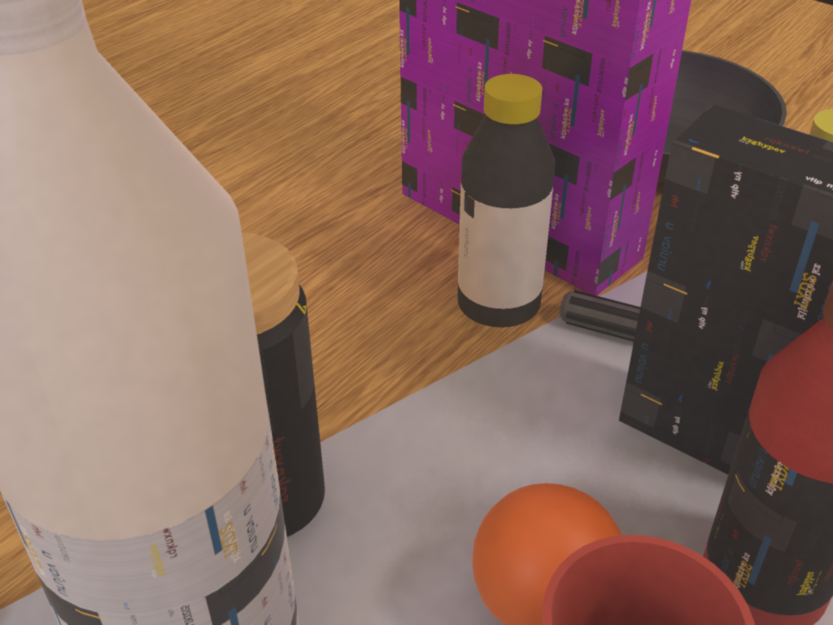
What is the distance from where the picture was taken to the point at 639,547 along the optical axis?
345 mm

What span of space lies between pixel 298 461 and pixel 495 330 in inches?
7.30

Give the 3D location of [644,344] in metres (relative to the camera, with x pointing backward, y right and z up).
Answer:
(-0.494, 0.114, -0.016)

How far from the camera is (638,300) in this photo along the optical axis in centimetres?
61.3

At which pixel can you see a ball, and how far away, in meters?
[532, 546], 0.401 meters

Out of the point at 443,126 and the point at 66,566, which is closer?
the point at 66,566

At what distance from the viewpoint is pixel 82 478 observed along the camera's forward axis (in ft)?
0.900

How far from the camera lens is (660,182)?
0.712 meters

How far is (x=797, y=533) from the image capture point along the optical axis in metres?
0.395

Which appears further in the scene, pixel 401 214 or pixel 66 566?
pixel 401 214

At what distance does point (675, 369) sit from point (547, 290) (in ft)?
0.474

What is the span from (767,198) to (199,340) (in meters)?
0.255

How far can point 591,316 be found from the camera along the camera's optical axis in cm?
58.0

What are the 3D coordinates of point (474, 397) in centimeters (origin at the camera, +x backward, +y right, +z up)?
(-55.1, 3.2, -4.7)

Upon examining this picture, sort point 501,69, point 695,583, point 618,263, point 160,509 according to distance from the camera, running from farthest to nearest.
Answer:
point 618,263, point 501,69, point 695,583, point 160,509

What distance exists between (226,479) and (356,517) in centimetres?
19.6

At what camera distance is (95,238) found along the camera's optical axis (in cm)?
23.9

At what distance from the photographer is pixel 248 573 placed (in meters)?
0.336

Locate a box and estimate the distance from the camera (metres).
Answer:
[728,277], 0.442 metres
